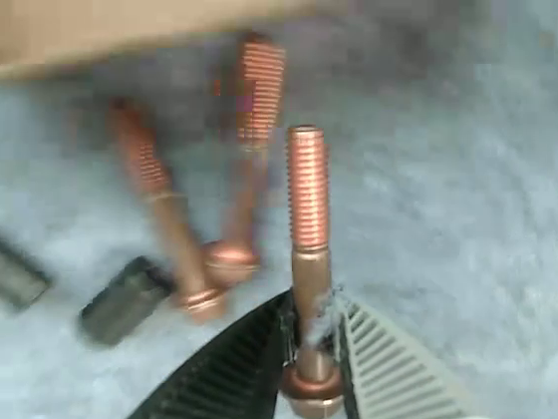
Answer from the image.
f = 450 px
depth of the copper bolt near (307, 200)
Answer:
4.3 in
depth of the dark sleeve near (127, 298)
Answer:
5.9 in
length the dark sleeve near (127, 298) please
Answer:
1.4 in
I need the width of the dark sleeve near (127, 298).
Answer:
0.7 in
